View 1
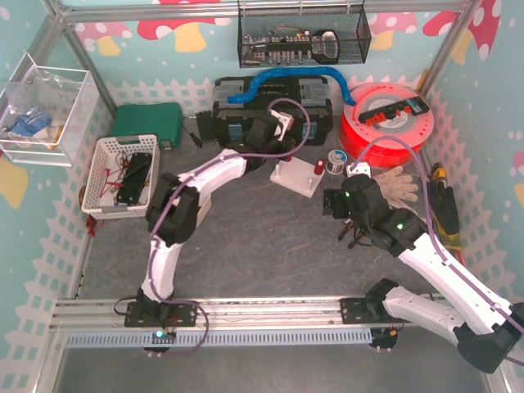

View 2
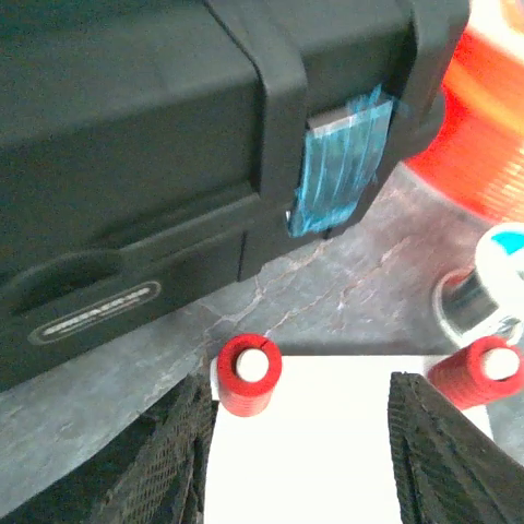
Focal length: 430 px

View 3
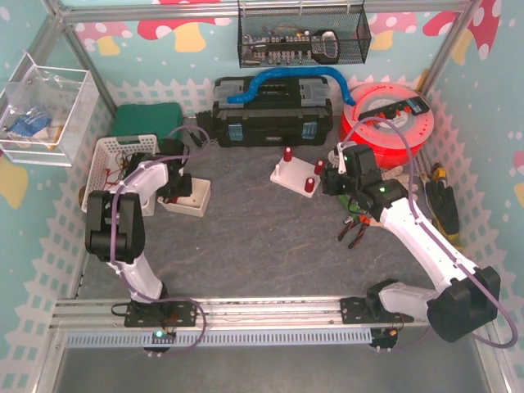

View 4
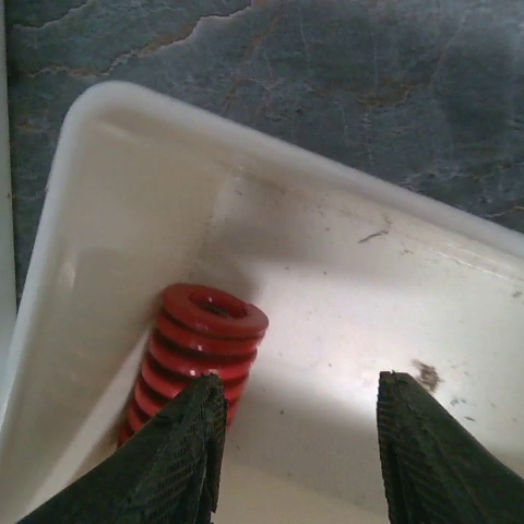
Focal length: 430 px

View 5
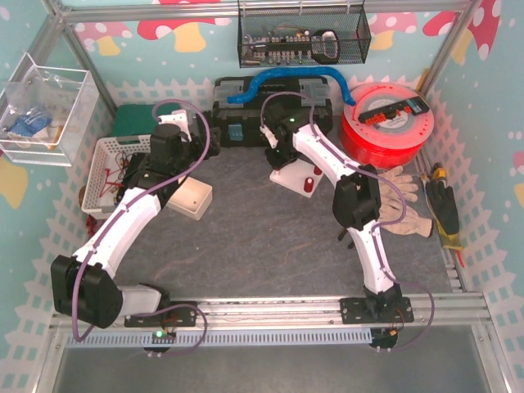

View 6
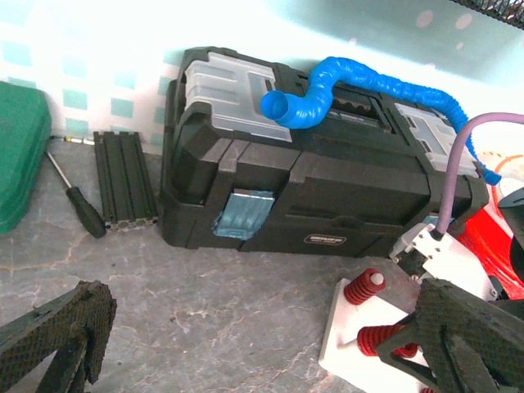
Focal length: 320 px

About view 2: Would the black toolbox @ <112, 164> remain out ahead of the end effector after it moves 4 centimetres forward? yes
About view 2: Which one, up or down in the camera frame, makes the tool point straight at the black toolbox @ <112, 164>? up
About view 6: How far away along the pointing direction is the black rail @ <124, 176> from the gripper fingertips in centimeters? around 31.9 centimetres
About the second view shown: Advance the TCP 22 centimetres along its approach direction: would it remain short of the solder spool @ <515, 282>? no
